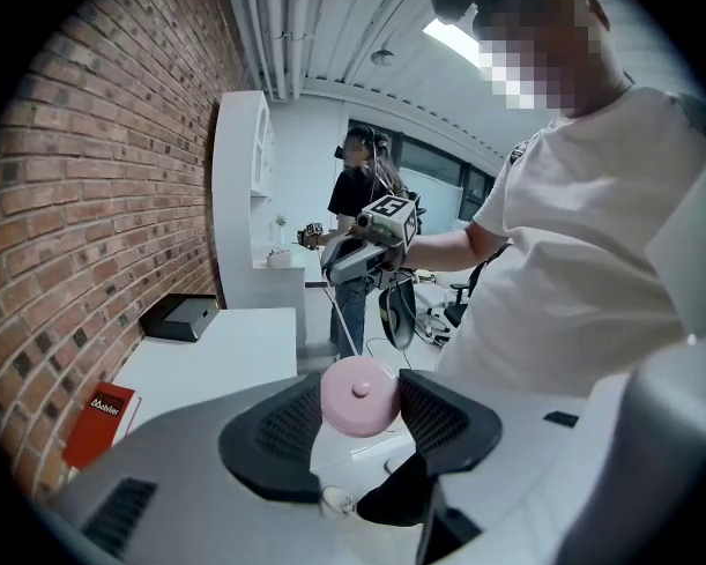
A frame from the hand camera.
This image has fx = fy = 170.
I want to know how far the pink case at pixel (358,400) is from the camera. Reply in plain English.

It's roughly 0.10 metres from the lens.

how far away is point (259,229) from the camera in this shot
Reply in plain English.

Maybe 1.61 metres.

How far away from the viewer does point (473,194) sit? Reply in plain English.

I'd say 3.12 metres.

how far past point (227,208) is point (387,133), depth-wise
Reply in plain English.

Just about 1.40 metres.

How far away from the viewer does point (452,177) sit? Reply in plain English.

Its depth is about 2.90 metres.

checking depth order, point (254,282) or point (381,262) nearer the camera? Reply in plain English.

That's point (381,262).

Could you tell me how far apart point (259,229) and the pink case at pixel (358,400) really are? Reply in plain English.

Roughly 1.89 metres in a straight line.

